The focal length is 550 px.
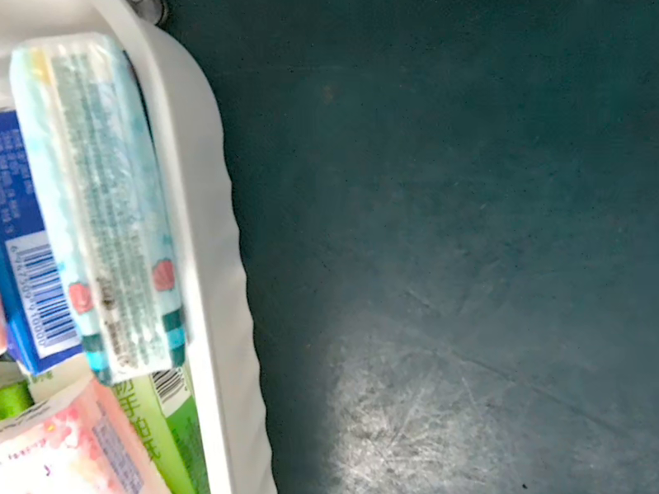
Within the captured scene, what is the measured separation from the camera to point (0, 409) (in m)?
0.20

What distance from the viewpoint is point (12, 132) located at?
15.1 centimetres

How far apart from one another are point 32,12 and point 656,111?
0.18 m

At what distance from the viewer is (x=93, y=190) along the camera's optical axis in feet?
0.40

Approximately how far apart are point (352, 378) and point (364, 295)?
0.097 feet

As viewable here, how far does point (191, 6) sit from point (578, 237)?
14.5cm

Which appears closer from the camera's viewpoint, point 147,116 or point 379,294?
point 147,116

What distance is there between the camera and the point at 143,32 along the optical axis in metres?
0.13

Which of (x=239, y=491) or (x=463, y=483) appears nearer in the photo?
(x=239, y=491)

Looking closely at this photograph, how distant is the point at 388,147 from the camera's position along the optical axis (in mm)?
190

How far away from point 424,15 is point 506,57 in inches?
1.07

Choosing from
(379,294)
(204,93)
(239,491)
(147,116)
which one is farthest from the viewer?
(379,294)

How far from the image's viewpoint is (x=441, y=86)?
0.18 m

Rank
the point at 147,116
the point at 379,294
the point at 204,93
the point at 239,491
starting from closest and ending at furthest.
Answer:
the point at 147,116 → the point at 239,491 → the point at 204,93 → the point at 379,294

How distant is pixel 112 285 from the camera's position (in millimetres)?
125

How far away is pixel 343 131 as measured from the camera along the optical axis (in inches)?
7.56

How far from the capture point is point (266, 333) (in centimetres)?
20.8

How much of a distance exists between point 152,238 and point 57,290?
0.187 feet

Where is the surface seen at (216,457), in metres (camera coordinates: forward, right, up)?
(0.147, -0.031, -0.053)

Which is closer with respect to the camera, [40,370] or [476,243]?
[40,370]

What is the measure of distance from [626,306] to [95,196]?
0.520 feet

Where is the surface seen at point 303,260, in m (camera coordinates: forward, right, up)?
(0.201, -0.010, -0.004)

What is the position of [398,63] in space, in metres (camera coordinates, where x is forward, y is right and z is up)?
(0.186, 0.020, 0.055)
